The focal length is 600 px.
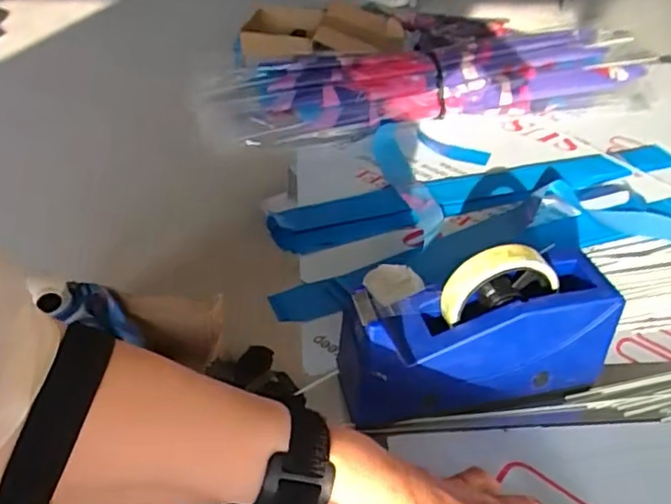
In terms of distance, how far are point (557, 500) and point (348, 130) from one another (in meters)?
0.54

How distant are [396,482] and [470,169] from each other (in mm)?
515

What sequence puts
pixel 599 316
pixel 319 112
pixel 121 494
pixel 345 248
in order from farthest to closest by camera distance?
pixel 319 112, pixel 345 248, pixel 599 316, pixel 121 494

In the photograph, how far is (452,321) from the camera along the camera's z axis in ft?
1.46

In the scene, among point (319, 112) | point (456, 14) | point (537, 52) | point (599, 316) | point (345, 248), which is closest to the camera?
point (599, 316)

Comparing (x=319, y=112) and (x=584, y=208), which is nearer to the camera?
(x=584, y=208)

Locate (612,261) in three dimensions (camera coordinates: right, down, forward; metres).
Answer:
(0.286, 0.010, 0.620)

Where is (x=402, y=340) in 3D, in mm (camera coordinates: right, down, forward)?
(48, 64, 428)

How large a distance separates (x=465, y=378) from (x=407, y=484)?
14.6 centimetres

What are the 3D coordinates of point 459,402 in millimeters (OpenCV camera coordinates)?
(95, 115, 458)

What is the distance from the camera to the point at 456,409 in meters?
0.46

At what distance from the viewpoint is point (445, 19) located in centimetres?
261.0

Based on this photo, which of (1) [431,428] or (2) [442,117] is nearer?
(1) [431,428]

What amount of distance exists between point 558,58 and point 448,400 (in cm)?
62.1

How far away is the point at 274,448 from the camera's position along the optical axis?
0.947 feet

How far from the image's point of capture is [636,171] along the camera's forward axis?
75.6 cm

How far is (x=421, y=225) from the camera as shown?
0.66 m

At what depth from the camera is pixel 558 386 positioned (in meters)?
0.47

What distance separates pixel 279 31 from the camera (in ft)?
7.41

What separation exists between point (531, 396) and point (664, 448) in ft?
0.34

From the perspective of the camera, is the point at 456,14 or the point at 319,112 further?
the point at 456,14

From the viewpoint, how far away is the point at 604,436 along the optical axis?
46.1cm

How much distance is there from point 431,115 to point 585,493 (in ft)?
1.80
